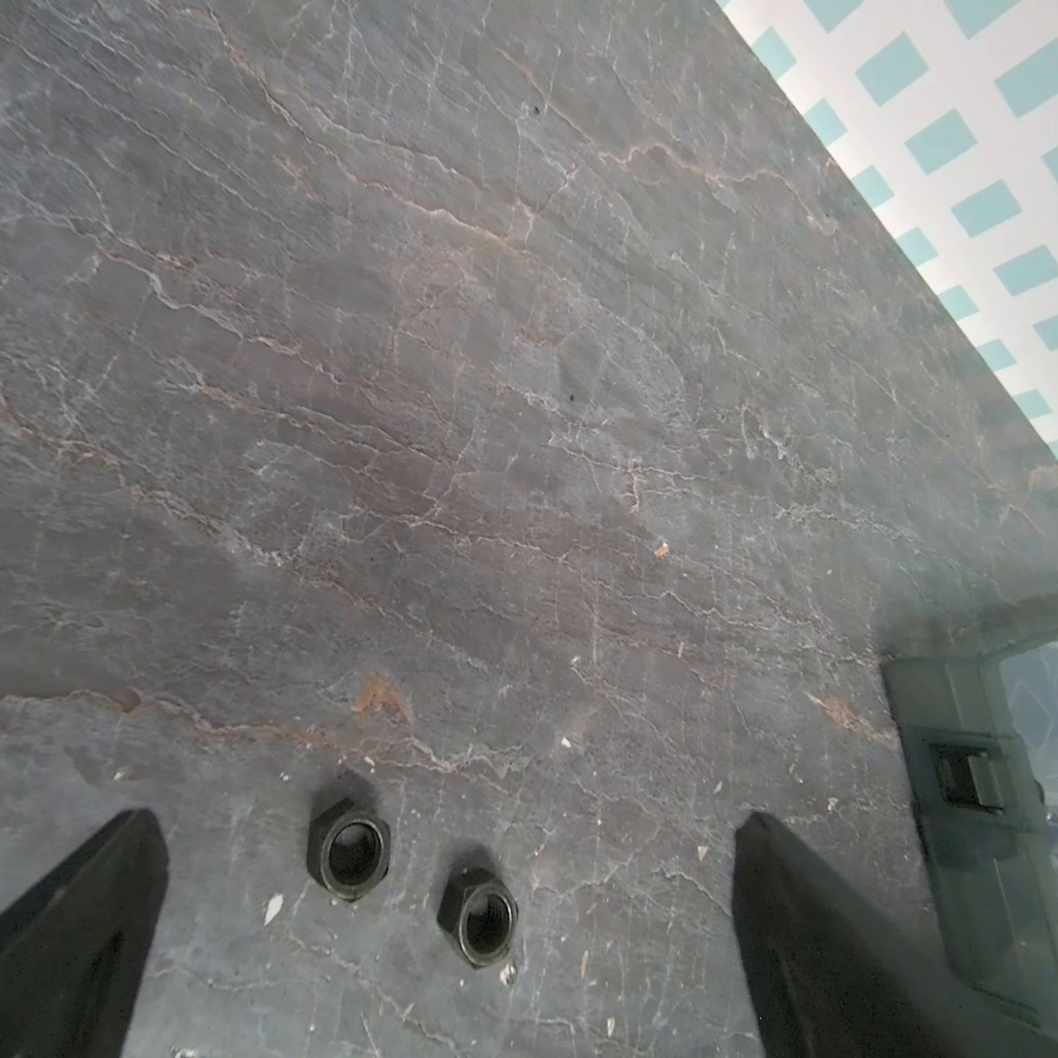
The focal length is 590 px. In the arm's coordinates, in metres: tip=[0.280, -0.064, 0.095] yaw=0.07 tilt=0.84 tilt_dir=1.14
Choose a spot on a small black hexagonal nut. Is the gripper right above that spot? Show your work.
Small black hexagonal nut: pixel (345, 835)
Spot straight below the gripper: (290, 774)
Gap right in the image ~ 0.015 m
Gap up in the image ~ -0.015 m
Image right, in the arm's axes = (cos(yaw), sin(yaw)) = (cos(0.07), sin(0.07)) = (0.998, 0.070)
Image up, in the arm's axes = (-sin(yaw), cos(yaw)) = (-0.070, 0.998)
Move = gap right * image right + gap up * image up = 0.015 * (0.998, 0.070) + (-0.015) * (-0.070, 0.998) = (0.016, -0.014) m
Target = tip + move = (0.280, -0.064) + (0.016, -0.014) = (0.296, -0.078) m
Length of the move = sqrt(0.016**2 + (-0.014)**2) = 0.021 m
Lined up (within 0.02 m)? 0.021 >= 0.02, so no
